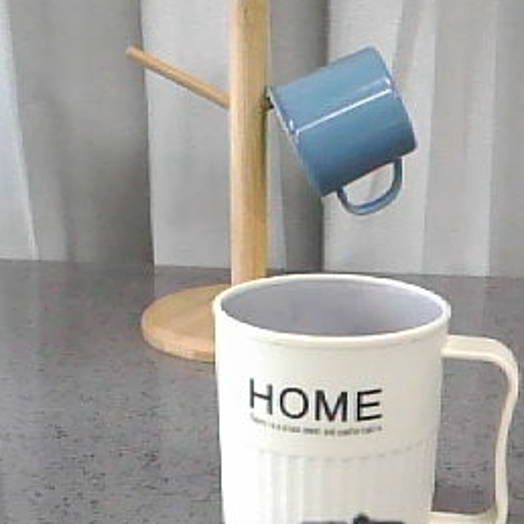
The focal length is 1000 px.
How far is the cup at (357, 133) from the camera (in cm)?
58.6
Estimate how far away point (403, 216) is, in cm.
75.3
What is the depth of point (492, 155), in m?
0.74
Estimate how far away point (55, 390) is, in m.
0.53
